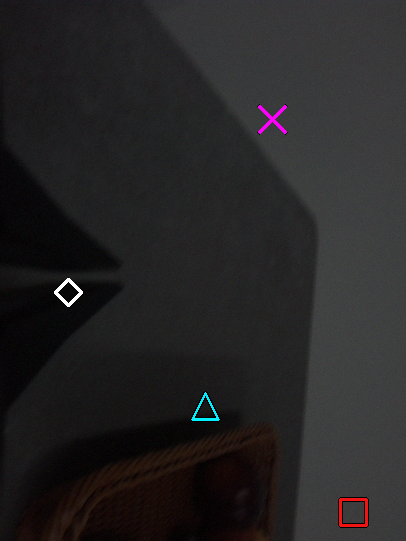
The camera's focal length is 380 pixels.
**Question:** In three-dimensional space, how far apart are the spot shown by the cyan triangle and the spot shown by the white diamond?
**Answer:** 33.7 centimetres.

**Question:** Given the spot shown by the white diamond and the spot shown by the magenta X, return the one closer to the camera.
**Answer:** The spot shown by the white diamond.

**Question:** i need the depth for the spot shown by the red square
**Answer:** 64.5 centimetres.

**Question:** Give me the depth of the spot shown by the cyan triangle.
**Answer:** 40.0 centimetres.

